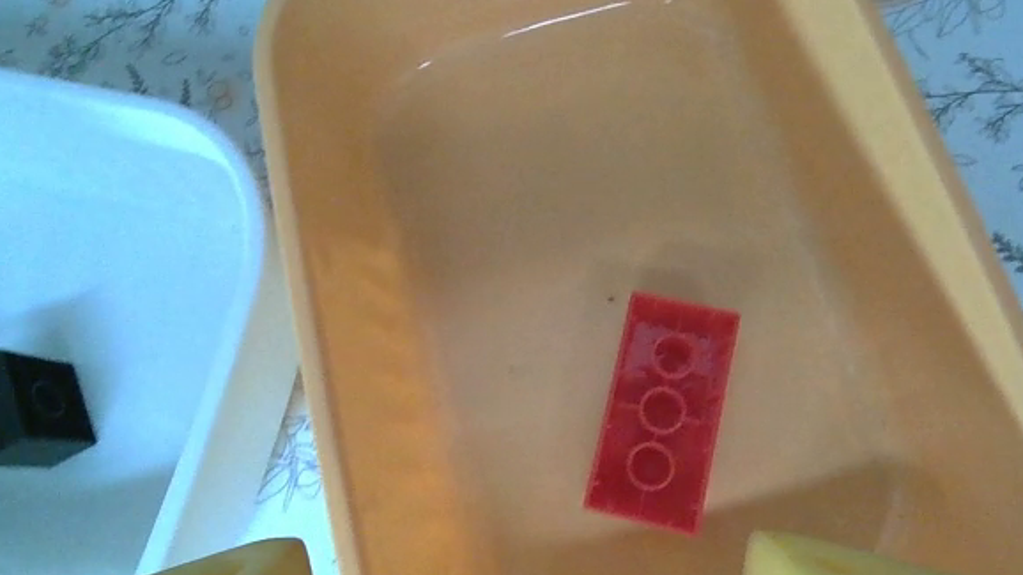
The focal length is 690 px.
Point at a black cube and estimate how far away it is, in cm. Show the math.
Pixel: (16, 409)
Edge pixels: (23, 354), (23, 466)
Apparent size = 466 - 354 = 112 px
Actual size: about 3.6 cm
Distance = focal length * actual size / apparent size = 690 * 3.6 / 112 = 22.2 cm
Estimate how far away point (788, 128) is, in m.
0.23
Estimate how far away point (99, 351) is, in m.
0.25
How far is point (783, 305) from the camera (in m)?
0.22
